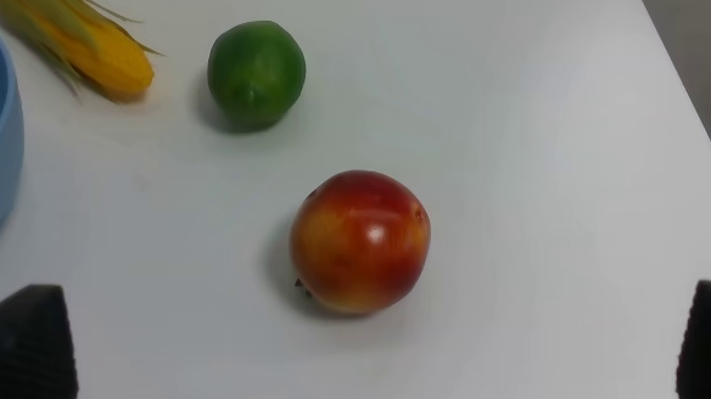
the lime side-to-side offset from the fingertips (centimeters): 6.2 to the left
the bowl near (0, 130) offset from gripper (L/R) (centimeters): 18.6 to the left
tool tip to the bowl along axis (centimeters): 27.2
